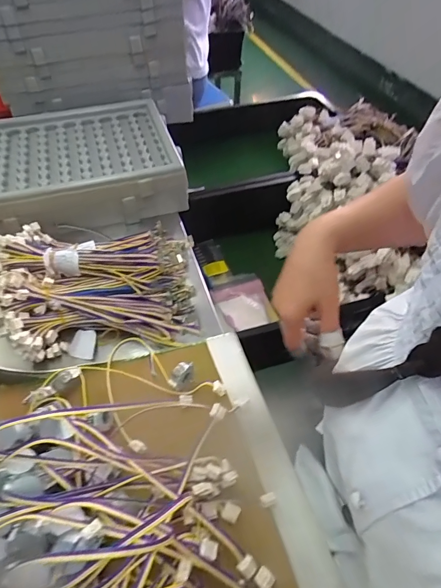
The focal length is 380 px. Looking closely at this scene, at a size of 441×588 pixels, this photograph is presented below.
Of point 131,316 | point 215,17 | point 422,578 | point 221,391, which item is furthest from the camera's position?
point 215,17

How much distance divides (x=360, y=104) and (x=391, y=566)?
1.262 m

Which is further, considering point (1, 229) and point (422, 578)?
point (1, 229)

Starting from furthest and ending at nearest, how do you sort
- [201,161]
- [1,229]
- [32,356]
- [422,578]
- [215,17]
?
[215,17], [201,161], [1,229], [32,356], [422,578]

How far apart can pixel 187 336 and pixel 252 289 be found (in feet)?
1.372

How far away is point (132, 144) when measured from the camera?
0.740 meters

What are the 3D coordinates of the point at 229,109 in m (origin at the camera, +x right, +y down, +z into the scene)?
(0.023, -0.607, 1.322)

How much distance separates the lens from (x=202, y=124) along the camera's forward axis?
4.261 feet

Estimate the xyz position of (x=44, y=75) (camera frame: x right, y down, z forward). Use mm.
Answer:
(-368, -450, 805)

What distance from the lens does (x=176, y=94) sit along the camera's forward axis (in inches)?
35.08

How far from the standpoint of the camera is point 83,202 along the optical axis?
632mm

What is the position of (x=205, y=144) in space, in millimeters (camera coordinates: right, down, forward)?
(-53, -480, 1282)

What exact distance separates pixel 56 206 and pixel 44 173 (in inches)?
3.52

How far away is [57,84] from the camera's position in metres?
0.816

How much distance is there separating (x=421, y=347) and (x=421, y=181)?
130mm

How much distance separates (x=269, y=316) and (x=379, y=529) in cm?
61.1

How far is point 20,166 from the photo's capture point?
68.4cm

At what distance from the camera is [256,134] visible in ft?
4.327

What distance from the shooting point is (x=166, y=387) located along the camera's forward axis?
386 mm

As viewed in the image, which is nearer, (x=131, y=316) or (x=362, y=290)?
(x=131, y=316)

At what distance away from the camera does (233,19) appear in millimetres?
1976

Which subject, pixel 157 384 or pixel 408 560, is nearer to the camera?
pixel 408 560

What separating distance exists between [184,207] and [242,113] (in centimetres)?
77.1
